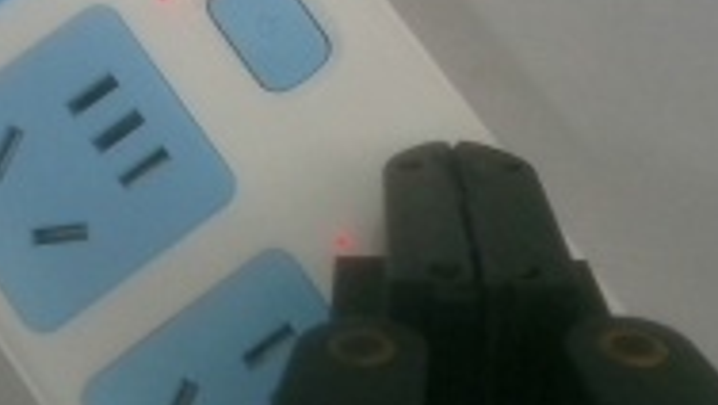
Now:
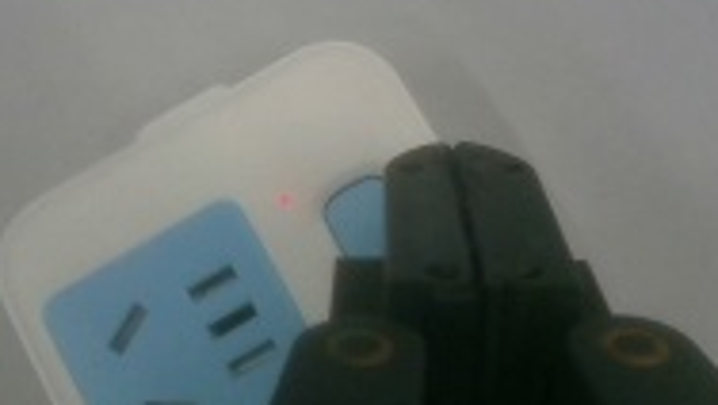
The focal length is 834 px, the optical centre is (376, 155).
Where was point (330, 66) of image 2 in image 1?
out of view
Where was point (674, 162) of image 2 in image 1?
out of view
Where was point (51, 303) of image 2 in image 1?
out of view
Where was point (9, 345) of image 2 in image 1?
out of view
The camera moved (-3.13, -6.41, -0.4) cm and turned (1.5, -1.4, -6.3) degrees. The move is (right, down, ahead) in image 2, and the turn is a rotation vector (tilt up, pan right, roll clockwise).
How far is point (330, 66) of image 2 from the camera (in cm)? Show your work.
In image 1: out of view, so can't triangulate
Depth by eye: about 13.1 cm
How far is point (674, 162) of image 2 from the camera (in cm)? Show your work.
In image 1: out of view, so can't triangulate
Depth by eye: about 15.5 cm
